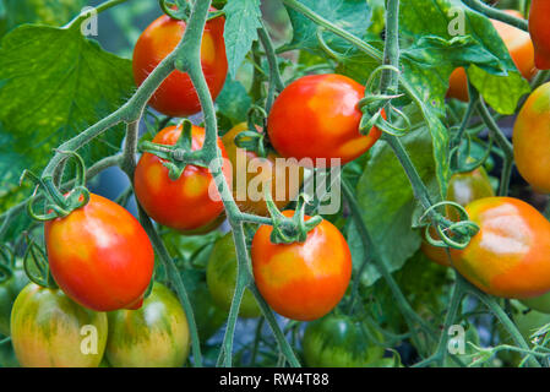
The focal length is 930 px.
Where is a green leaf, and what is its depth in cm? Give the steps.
Pixel: (391, 203)
Edges: (370, 284), (412, 131)
Span in pixels = √((412 - 370)² + (284 - 131)²) = 159 px
Physical span ≈ 9.5 cm
Distance from the camera = focal length × physical span / span in pixels = 930 × 9.5 / 159 = 55.6 cm
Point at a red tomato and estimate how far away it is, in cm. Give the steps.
Pixel: (99, 255)
Edges: (67, 216), (137, 301)
Span in pixels = √((137 - 67)² + (301 - 216)²) = 110 px
Physical span ≈ 5.2 cm
Distance from the camera = focal length × physical span / span in pixels = 930 × 5.2 / 110 = 44.0 cm
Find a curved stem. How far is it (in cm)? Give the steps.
Pixel: (501, 145)
Edges: (482, 99), (507, 194)
Span in pixels = √((507 - 482)² + (194 - 99)²) = 98 px
Physical span ≈ 5.7 cm
Distance from the camera = focal length × physical span / span in pixels = 930 × 5.7 / 98 = 54.1 cm
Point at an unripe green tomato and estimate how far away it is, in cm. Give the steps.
Pixel: (55, 330)
Edges: (11, 312), (103, 349)
Span in pixels = √((103 - 11)² + (349 - 312)²) = 99 px
Physical span ≈ 5.1 cm
Distance from the camera = focal length × physical span / span in pixels = 930 × 5.1 / 99 = 47.9 cm
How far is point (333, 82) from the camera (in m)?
0.456
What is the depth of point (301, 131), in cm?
45.4
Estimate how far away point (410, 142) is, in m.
0.538
